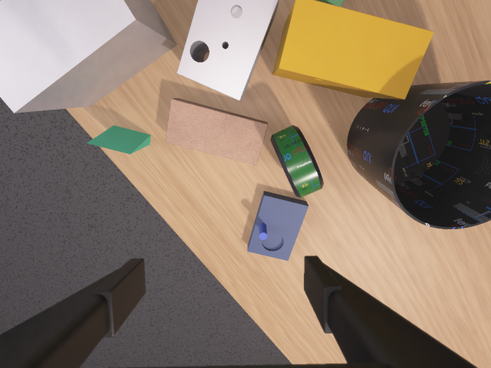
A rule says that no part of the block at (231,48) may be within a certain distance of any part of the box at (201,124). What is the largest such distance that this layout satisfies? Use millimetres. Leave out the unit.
20
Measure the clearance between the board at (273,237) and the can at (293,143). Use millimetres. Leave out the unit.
27
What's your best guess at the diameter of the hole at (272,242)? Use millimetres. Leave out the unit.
33
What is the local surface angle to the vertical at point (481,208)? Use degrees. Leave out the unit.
0
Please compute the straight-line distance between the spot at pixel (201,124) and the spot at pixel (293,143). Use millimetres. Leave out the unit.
117
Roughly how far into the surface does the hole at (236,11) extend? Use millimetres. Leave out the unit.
6
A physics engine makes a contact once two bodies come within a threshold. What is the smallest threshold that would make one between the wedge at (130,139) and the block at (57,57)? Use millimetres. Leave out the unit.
34
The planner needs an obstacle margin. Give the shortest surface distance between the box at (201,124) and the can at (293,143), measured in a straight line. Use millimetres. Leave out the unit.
8
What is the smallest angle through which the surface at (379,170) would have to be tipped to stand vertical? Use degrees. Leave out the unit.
0
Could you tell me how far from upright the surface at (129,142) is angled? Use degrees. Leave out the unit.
14
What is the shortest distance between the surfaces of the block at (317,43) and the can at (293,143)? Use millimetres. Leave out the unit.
50
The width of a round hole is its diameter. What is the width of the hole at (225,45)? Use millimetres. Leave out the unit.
6
